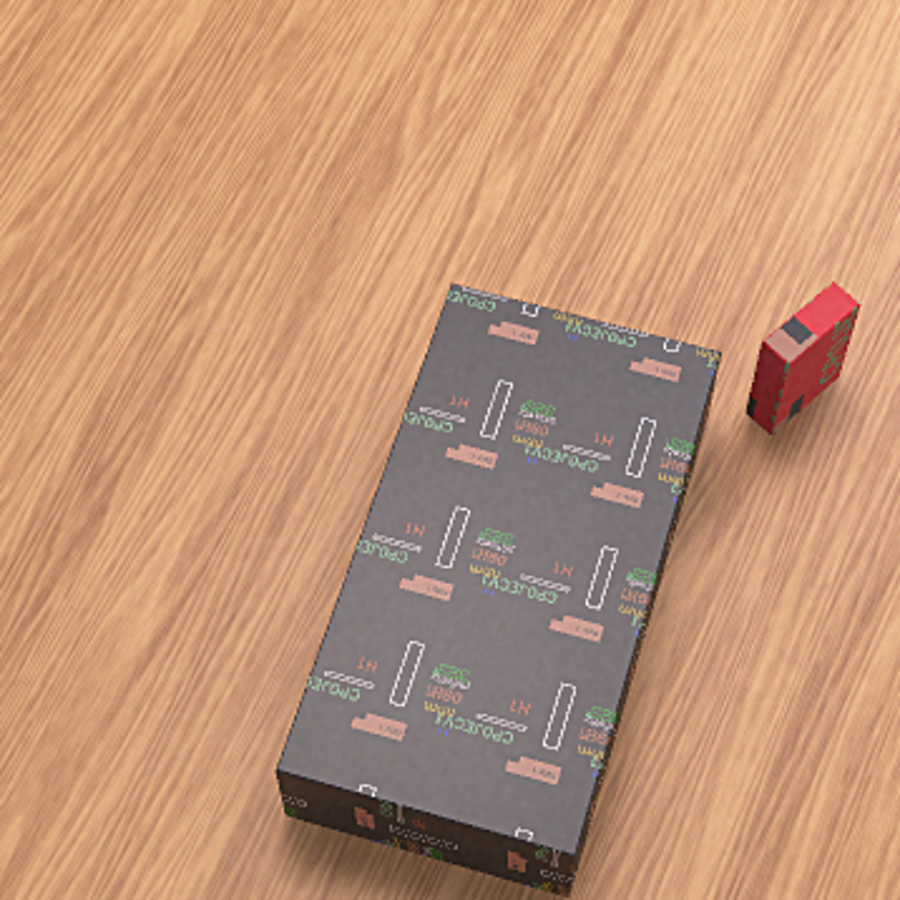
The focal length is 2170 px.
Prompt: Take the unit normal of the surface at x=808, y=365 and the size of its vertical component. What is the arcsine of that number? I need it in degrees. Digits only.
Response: 1

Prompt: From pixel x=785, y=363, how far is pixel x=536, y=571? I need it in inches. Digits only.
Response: 6.1

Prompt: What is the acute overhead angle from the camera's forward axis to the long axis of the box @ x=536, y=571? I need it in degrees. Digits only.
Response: 18

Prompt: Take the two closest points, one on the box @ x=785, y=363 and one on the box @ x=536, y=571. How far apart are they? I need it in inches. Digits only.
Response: 0.7

